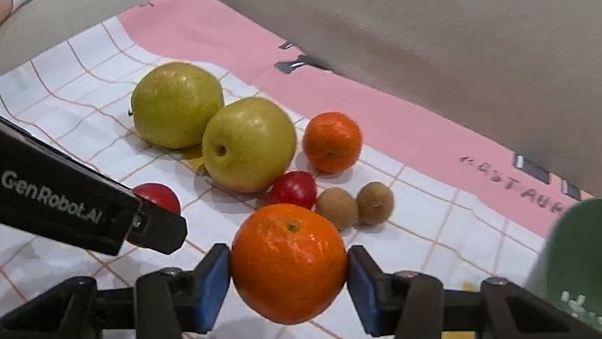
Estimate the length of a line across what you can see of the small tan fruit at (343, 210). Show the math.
Physical size: about 2.9 cm
Edges: (321, 193), (357, 221)
Size in the image = sqrt((357 - 321)^2 + (221 - 193)^2) = 46 px
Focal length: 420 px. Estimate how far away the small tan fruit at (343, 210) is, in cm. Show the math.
Distance = focal length * physical size / size in the image = 420 * 2.9 / 46 = 26.5 cm
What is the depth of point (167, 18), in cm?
47.9
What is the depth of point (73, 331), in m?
0.064
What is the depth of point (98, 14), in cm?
43.4
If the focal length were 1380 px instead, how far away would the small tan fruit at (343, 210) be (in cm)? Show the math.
Distance = focal length * physical size / size in the image = 1380 * 2.9 / 46 = 87.0 cm
